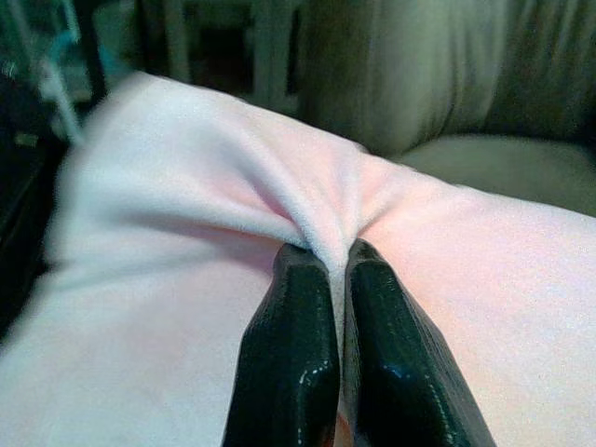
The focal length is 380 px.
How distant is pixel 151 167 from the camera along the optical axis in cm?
12.1

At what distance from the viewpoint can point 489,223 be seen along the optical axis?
12.8cm

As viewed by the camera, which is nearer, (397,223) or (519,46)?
(397,223)

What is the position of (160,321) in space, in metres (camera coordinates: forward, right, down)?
(0.112, -0.040, 0.030)

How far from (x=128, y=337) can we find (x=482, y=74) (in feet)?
2.011

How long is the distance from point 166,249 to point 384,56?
0.391 meters

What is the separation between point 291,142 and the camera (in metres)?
0.117

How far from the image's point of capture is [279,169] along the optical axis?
0.106m

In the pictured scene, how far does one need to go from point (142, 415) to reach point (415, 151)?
0.508m

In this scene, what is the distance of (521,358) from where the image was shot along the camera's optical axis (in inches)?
3.76

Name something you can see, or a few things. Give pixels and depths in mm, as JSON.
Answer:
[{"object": "bunched fabric", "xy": [326, 213], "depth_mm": 90}]

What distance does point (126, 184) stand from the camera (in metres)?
0.121

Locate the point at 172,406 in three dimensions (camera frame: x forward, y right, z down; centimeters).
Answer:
(9.8, -3.1, 4.8)

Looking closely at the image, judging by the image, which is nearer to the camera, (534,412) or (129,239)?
(534,412)

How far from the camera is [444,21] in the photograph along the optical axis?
1.599 feet

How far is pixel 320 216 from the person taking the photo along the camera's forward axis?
3.53 inches

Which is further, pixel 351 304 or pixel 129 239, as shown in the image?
pixel 129 239
